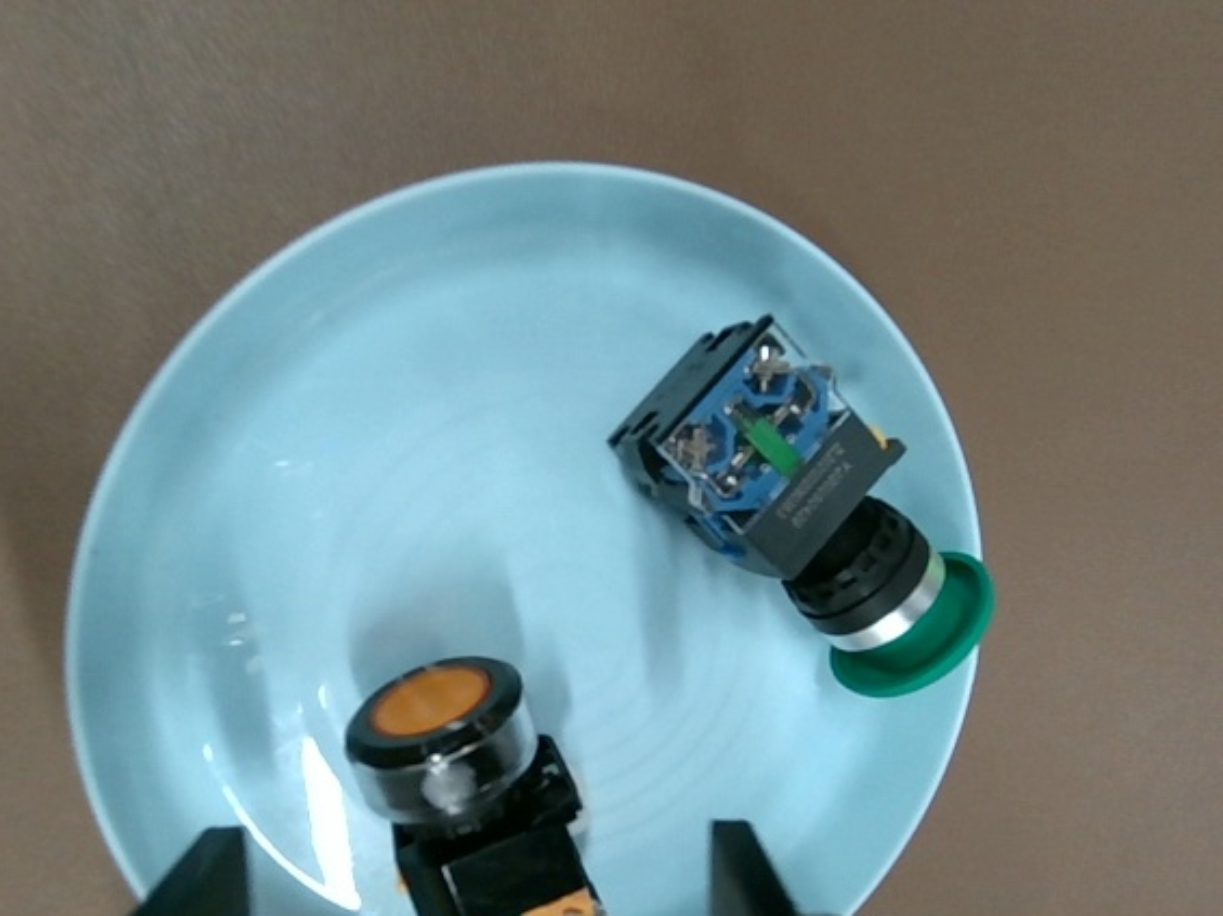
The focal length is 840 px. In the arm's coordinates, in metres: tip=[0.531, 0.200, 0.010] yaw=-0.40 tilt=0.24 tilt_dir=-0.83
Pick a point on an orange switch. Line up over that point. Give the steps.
Orange switch: at (477, 832)
Where the gripper would land: (484, 846)
Offset right in the picture ~ -0.001 m
Offset up in the picture ~ 0.006 m
Picture right, in the arm's axes = (cos(yaw), sin(yaw)) = (cos(-0.40), sin(-0.40)) = (0.921, -0.389)
Picture up, in the arm's axes = (-sin(yaw), cos(yaw)) = (0.389, 0.921)
Move = offset right * picture right + offset up * picture up = -0.001 * (0.921, -0.389) + 0.006 * (0.389, 0.921) = (0.001, 0.006) m
Goal = tip + move = (0.531, 0.200) + (0.001, 0.006) = (0.532, 0.206) m
Distance to move = sqrt(0.001**2 + 0.006**2) = 0.006 m
Lined up already (within 0.02 m)? 0.006 < 0.02, so yes
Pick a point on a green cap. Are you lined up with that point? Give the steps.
Green cap: at (921, 635)
Where the gripper would land: (484, 846)
Offset right in the picture ~ 0.091 m
Offset up in the picture ~ 0.036 m
Picture right, in the arm's axes = (cos(yaw), sin(yaw)) = (cos(-0.40), sin(-0.40)) = (0.921, -0.389)
Picture up, in the arm's axes = (-sin(yaw), cos(yaw)) = (0.389, 0.921)
Move = offset right * picture right + offset up * picture up = 0.091 * (0.921, -0.389) + 0.036 * (0.389, 0.921) = (0.098, -0.002) m
Goal = tip + move = (0.531, 0.200) + (0.098, -0.002) = (0.629, 0.198) m
Distance to move = sqrt(0.098**2 + (-0.002)**2) = 0.098 m
Lined up (within 0.02 m)? 0.098 >= 0.02, so no
